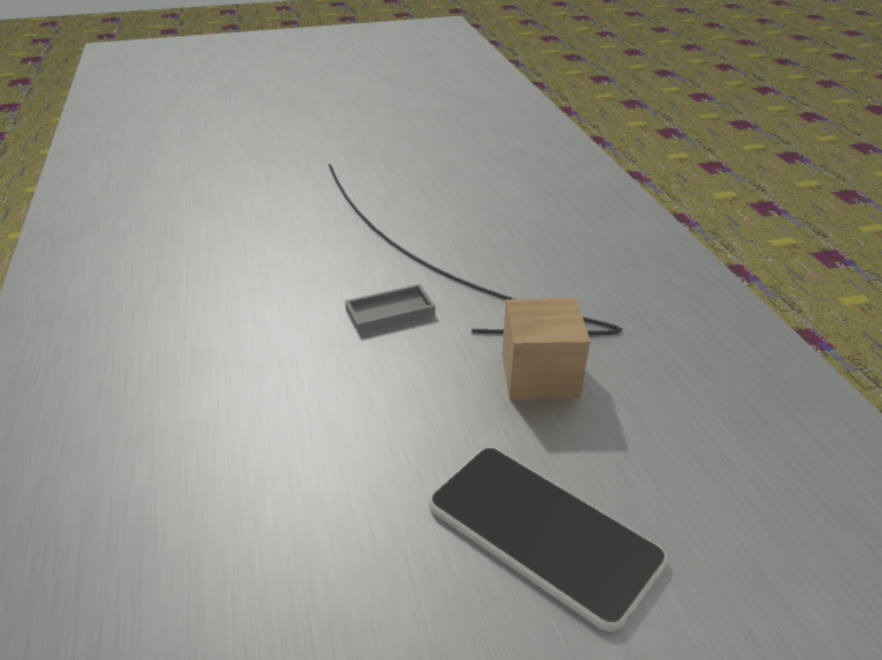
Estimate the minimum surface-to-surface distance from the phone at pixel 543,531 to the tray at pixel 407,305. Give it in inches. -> 6.9 inches.
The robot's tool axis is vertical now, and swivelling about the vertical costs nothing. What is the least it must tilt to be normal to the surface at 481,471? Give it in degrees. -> 0°.
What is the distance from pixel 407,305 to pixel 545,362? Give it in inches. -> 6.8 inches.
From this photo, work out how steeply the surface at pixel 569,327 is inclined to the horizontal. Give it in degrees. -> 0°.
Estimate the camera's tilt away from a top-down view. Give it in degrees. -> 53°.
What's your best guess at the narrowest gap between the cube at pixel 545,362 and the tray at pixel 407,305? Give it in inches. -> 3.2 inches.
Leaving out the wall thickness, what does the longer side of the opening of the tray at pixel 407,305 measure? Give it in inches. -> 2.7 inches.
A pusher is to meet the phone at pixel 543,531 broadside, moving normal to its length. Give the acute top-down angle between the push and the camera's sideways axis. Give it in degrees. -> 50°.
